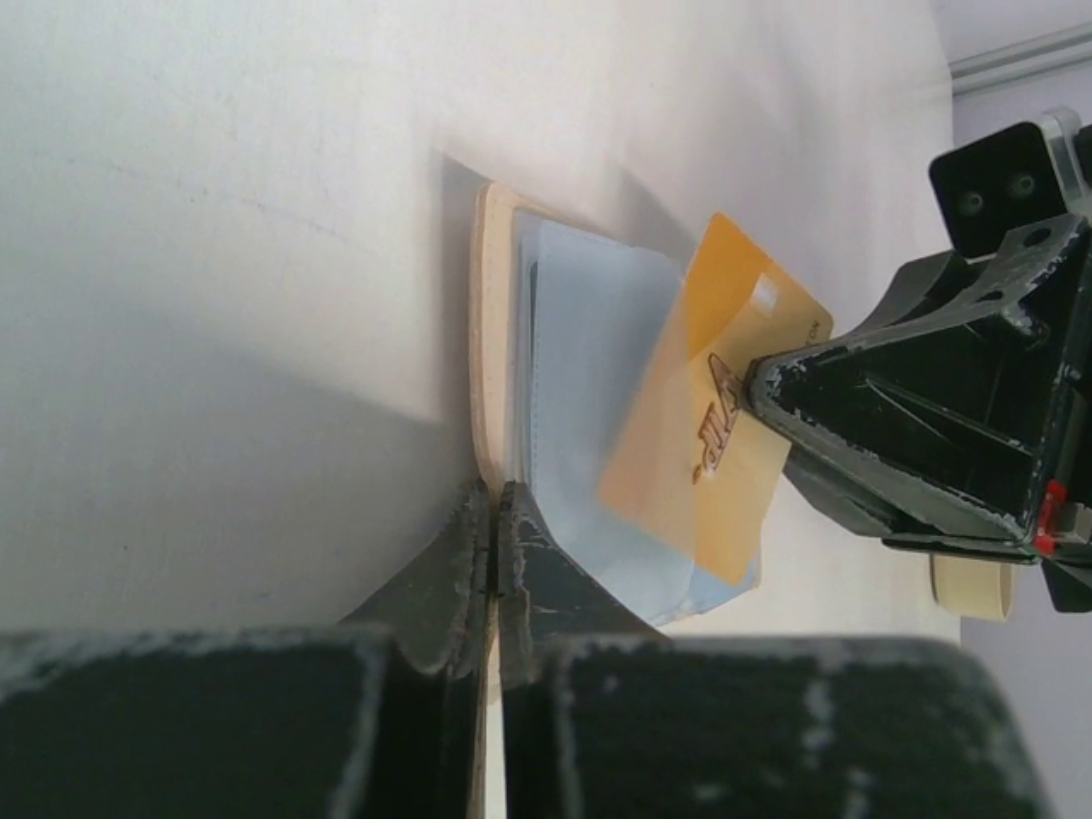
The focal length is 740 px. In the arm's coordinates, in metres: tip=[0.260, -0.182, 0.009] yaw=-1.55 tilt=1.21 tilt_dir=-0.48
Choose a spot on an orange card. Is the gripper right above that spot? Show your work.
Orange card: pixel (712, 418)
Spot straight below the gripper: (468, 498)
Offset right in the picture ≈ 0.067 m
Offset up in the picture ≈ 0.020 m
Picture right, in the arm's axes = (cos(yaw), sin(yaw)) = (cos(-1.55), sin(-1.55)) = (0.021, -1.000)
Picture up, in the arm's axes = (-sin(yaw), cos(yaw)) = (1.000, 0.021)
Move = offset right · picture right + offset up · picture up = 0.067 · (0.021, -1.000) + 0.020 · (1.000, 0.021) = (0.021, -0.067) m
New position = tip + move = (0.260, -0.182) + (0.021, -0.067) = (0.281, -0.249) m
Distance to move = √(0.021² + (-0.067)²) = 0.070 m
Lined up (within 0.02 m)? 0.070 ≥ 0.02, so no
